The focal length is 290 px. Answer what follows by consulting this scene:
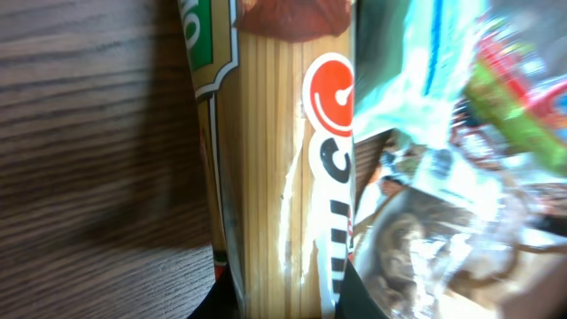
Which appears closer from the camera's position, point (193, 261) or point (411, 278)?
point (193, 261)

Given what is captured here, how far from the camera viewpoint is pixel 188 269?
0.478 ft

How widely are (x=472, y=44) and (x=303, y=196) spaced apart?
0.137 meters

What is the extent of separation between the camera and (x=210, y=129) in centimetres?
6.8

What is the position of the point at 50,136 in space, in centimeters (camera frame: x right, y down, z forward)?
(-9.4, -1.0, 11.5)

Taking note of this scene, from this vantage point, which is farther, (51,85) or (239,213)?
(51,85)

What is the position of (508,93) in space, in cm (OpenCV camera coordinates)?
(13.6, -4.1, 17.3)

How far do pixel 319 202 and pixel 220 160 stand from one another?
0.024 meters

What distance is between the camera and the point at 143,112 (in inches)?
5.02

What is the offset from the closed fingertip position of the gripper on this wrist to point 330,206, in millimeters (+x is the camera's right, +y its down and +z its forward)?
(11, -23, -31)

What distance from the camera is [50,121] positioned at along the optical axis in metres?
0.114

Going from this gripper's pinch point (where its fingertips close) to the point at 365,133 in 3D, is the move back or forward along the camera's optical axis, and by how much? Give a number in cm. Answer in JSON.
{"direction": "forward", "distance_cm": 3.8}

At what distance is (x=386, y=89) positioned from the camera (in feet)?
0.418

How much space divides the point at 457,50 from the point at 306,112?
11.5 centimetres

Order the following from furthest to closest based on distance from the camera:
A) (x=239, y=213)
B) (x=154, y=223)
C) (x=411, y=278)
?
(x=411, y=278)
(x=154, y=223)
(x=239, y=213)

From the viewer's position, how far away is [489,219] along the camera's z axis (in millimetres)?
177

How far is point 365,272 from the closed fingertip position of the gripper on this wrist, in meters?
0.110

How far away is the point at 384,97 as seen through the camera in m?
0.128

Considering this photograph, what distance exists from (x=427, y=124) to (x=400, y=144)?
1.56 inches

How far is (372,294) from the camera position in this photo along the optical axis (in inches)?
2.51

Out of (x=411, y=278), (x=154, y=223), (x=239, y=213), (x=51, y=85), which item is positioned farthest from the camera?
(x=411, y=278)

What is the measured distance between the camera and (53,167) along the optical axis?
0.383 feet

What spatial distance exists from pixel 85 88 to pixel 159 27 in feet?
0.131

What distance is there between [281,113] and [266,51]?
14mm

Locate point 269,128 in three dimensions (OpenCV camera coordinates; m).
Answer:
(-0.003, -0.007, 0.061)

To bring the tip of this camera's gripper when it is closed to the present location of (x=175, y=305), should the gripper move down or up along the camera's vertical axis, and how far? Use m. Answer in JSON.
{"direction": "down", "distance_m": 0.040}

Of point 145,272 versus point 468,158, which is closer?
point 145,272
